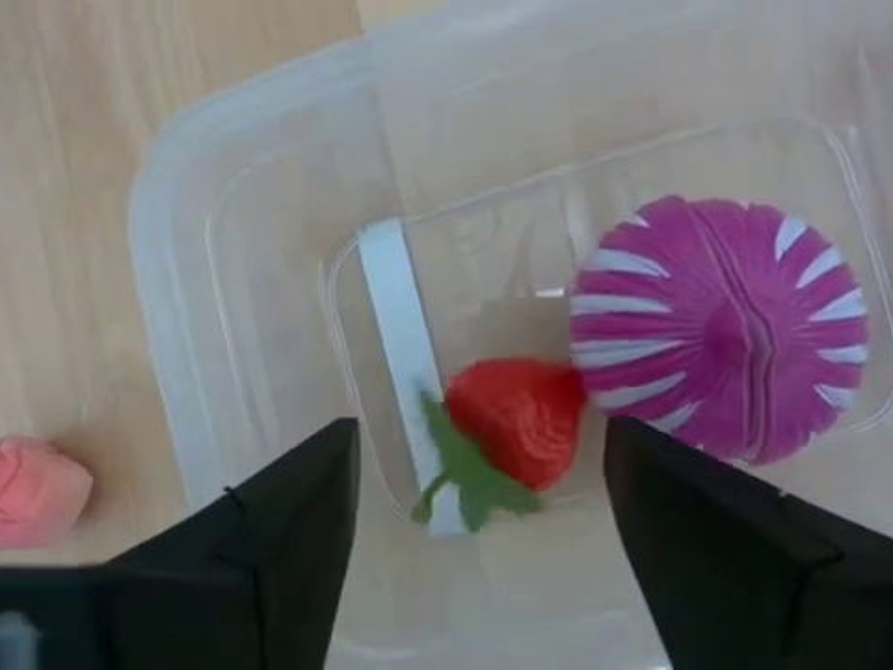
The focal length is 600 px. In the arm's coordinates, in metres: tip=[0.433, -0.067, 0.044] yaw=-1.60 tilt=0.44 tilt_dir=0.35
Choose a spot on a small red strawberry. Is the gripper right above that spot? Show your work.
Small red strawberry: pixel (512, 419)
Going straight down, the gripper lands at: (487, 429)
Gap right in the picture ≈ 0.005 m
Gap up in the picture ≈ 0.002 m
Picture right, in the arm's axes = (cos(yaw), sin(yaw)) = (cos(-1.60), sin(-1.60)) = (-0.029, -1.000)
Picture up, in the arm's axes = (-sin(yaw), cos(yaw)) = (1.000, -0.029)
Move = gap right · picture right + gap up · picture up = 0.005 · (-0.029, -1.000) + 0.002 · (1.000, -0.029) = (0.002, -0.005) m
Goal = tip + move = (0.433, -0.067) + (0.002, -0.005) = (0.435, -0.072) m
Length of the move = √(0.002² + (-0.005)²) = 0.005 m
Lined up (within 0.02 m)? 0.005 < 0.02, so yes
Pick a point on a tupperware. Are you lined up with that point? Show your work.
Tupperware: pixel (226, 280)
Going straight down, the gripper lands at: (487, 429)
Gap right in the picture ≈ -0.075 m
Gap up in the picture ≈ 0.037 m
Picture right, in the arm's axes = (cos(yaw), sin(yaw)) = (cos(-1.60), sin(-1.60)) = (-0.029, -1.000)
Picture up, in the arm's axes = (-sin(yaw), cos(yaw)) = (1.000, -0.029)
Move = gap right · picture right + gap up · picture up = -0.075 · (-0.029, -1.000) + 0.037 · (1.000, -0.029) = (0.039, 0.074) m
Goal = tip + move = (0.433, -0.067) + (0.039, 0.074) = (0.472, 0.007) m
Length of the move = √(0.039² + 0.074²) = 0.084 m
Lined up (within 0.02 m)? 0.084 ≥ 0.02, so no
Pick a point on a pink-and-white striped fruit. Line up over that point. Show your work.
Pink-and-white striped fruit: pixel (728, 326)
Going straight down, the gripper lands at: (487, 429)
Gap right in the picture ≈ 0.043 m
Gap up in the picture ≈ 0.020 m
Picture right, in the arm's axes = (cos(yaw), sin(yaw)) = (cos(-1.60), sin(-1.60)) = (-0.029, -1.000)
Picture up, in the arm's axes = (-sin(yaw), cos(yaw)) = (1.000, -0.029)
Move = gap right · picture right + gap up · picture up = 0.043 · (-0.029, -1.000) + 0.020 · (1.000, -0.029) = (0.019, -0.044) m
Goal = tip + move = (0.433, -0.067) + (0.019, -0.044) = (0.452, -0.111) m
Length of the move = √(0.019² + (-0.044)²) = 0.048 m
Lined up already (within 0.02 m)? 0.048 ≥ 0.02, so no
